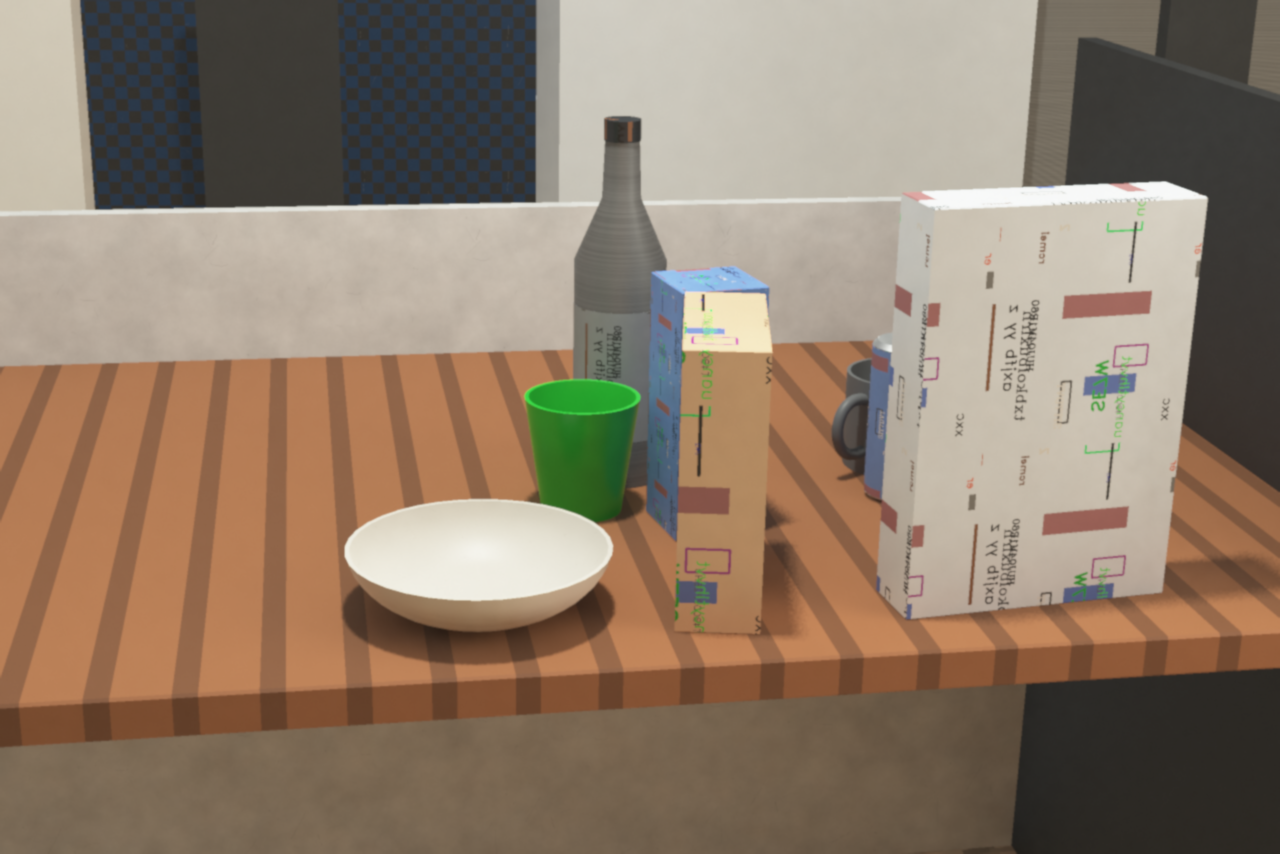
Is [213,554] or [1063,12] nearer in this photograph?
[213,554]

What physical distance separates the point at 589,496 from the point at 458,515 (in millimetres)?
123

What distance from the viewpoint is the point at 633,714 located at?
2.113 metres

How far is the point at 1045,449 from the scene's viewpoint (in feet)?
4.338

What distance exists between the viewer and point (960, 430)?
4.260 ft

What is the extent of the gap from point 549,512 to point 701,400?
0.658 ft

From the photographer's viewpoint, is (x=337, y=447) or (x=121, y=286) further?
(x=121, y=286)

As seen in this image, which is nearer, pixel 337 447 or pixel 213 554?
pixel 213 554

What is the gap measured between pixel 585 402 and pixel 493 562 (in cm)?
20.0

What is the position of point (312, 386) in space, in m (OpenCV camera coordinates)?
(-0.315, -0.039, 1.827)

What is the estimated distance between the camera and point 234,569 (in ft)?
4.583

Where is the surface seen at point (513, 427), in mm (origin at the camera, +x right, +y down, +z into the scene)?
(-115, 0, 1721)

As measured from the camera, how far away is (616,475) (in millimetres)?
1494

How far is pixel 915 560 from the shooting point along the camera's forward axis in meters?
1.321

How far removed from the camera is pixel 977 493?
131.8 cm

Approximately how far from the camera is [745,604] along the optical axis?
1.299 metres

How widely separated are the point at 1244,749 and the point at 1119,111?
63.5 cm
